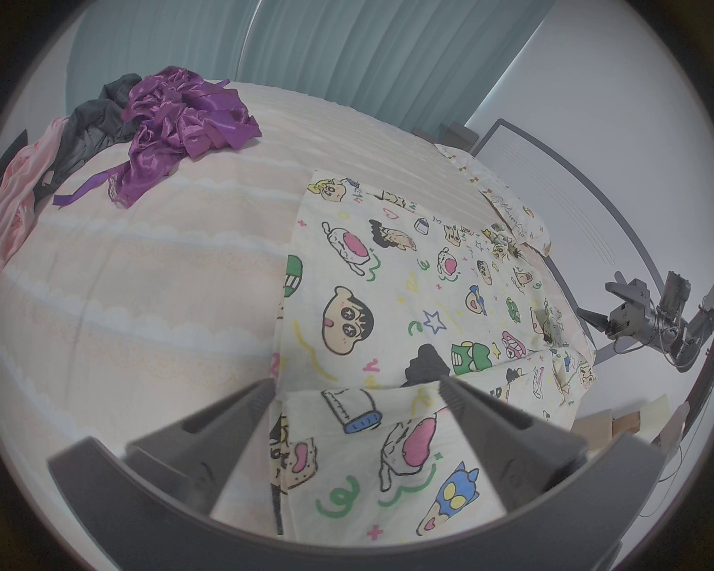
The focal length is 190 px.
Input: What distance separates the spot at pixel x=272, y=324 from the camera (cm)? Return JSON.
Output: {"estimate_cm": 11.2}
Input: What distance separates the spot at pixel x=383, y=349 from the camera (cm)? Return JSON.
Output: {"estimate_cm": 12.7}
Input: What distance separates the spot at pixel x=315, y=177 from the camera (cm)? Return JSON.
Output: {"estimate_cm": 21.4}
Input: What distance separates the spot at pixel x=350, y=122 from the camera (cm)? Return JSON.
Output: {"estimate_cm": 53.3}
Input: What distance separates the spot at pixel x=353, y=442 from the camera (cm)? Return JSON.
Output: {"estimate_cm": 8.0}
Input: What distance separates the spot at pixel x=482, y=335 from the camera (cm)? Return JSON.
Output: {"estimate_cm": 18.3}
